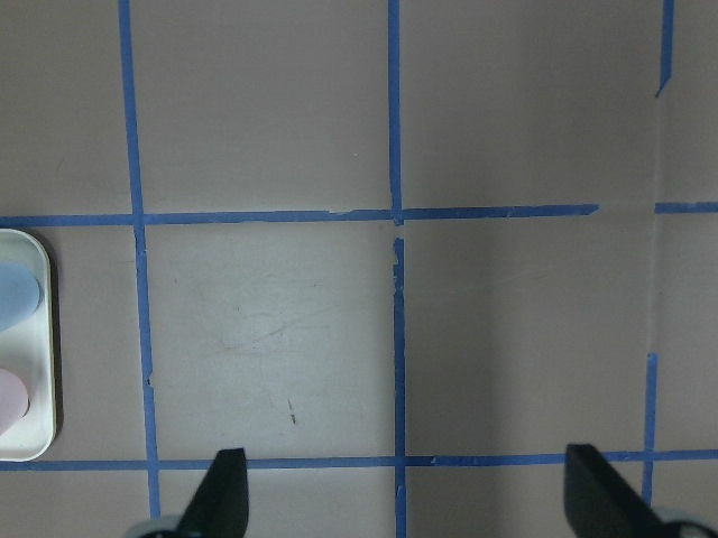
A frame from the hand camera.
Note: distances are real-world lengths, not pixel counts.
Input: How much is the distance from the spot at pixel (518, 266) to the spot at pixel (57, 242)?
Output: approximately 43.0 centimetres
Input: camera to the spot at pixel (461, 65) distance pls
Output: approximately 46.7 centimetres
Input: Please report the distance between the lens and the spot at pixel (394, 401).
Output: approximately 49.9 centimetres
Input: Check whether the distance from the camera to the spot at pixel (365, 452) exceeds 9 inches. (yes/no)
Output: yes
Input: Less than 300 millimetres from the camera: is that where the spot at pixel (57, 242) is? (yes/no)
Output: no
